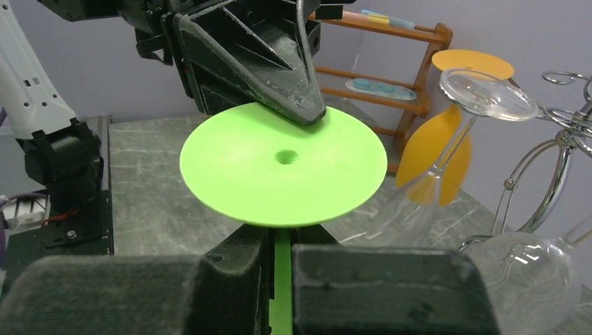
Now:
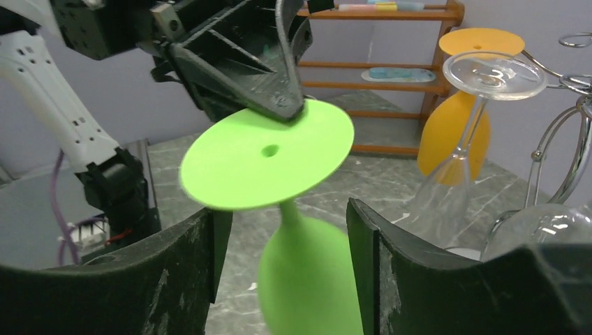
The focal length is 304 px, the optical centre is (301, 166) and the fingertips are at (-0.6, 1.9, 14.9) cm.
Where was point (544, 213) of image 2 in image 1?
[516, 242]
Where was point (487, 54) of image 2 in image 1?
[479, 74]
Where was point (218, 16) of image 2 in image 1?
out of view
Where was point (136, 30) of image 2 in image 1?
out of view
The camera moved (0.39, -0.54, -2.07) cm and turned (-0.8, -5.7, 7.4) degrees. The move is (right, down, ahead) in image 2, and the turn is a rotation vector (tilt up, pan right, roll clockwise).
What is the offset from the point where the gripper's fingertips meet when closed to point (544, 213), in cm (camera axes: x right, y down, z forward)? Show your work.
Match in image 1: (516, 242)
Lens distortion: small
Without the rotation = (516, 242) rotated by (0.8, 5.7, -7.4) degrees = (573, 211)
Disparity in x = 573 - 544 = 29 px
Pixels from centre = 573 - 301 = 272 px
Depth = (focal length * move right - pixels from centre * move ahead) / disparity = (304 * 0.39 - 272 * (-2.07)) / 29 = (118.56 - (-563.04)) / 29 = 681.6 / 29 = 23.5 cm
Right of the camera: about 19.1 cm
Down from the camera: about 3.7 cm
Offset = (right, down, depth) - fingertips = (19.1, 3.7, 23.5) - (-0.6, 1.9, 14.9) = (19.7, 1.8, 8.6) cm
Is that point where the fingertips would close? no
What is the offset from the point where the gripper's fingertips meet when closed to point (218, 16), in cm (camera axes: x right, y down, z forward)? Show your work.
Match in image 1: out of view, so can't triangulate
Depth: about 17.6 cm
Right of the camera = (x - centre x) * depth / focal length = (218 - 301) * 17.6 / 304 = -4.8 cm
Down from the camera = (y - centre y) * depth / focal length = (16 - 166) * 17.6 / 304 = -8.7 cm
Offset = (right, down, depth) - fingertips = (-4.8, -8.7, 17.6) - (-0.6, 1.9, 14.9) = (-4.2, -10.6, 2.7) cm
Is that point where the fingertips would close? no
